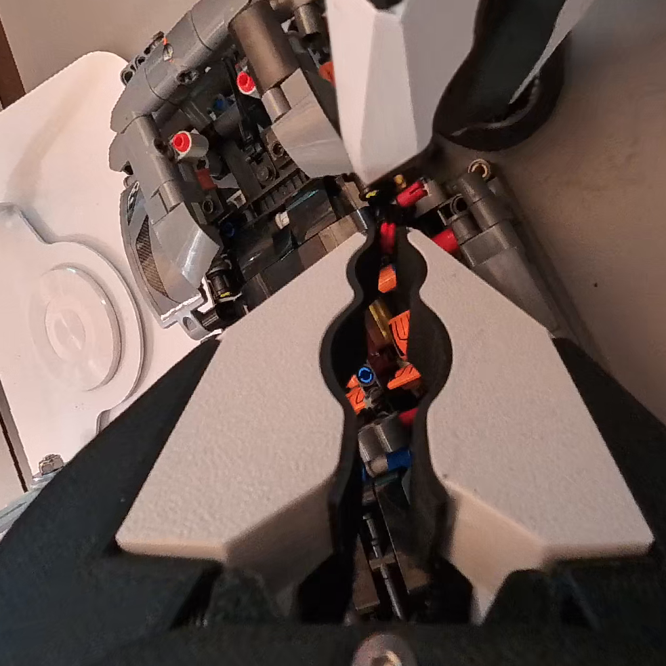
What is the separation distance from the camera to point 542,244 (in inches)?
6.59

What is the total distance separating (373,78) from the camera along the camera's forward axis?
0.09m

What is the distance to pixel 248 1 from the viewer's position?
5.78 inches

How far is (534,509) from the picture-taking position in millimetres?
66

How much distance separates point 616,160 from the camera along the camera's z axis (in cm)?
15.3

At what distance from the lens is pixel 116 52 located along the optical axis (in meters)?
0.24
